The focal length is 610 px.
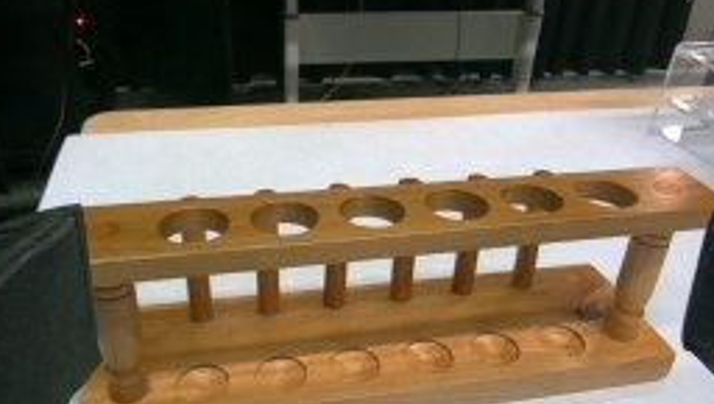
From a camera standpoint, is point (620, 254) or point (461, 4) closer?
point (620, 254)

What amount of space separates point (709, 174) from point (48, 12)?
1.293 m

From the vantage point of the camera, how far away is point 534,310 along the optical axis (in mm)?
277

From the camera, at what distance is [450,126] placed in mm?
497

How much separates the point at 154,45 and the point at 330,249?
1828 mm

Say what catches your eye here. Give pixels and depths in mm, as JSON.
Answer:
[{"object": "wooden rack", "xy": [375, 291], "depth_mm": 282}]

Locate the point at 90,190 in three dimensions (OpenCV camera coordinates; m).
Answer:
(-0.168, -0.007, 0.376)

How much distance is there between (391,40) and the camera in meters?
1.850

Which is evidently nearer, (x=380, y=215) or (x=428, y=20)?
(x=380, y=215)

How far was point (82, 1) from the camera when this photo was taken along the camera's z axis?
185.5 cm

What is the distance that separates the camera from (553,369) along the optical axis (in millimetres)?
247

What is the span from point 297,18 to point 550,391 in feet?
5.213

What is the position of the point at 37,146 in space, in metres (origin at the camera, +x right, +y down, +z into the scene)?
(-0.759, -0.133, 1.405)

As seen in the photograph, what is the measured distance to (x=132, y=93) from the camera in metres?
2.004

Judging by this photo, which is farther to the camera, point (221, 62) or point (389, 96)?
point (389, 96)

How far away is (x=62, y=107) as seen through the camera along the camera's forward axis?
4.481 ft

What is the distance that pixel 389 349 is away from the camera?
25.1 centimetres

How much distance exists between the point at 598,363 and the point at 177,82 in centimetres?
177.4
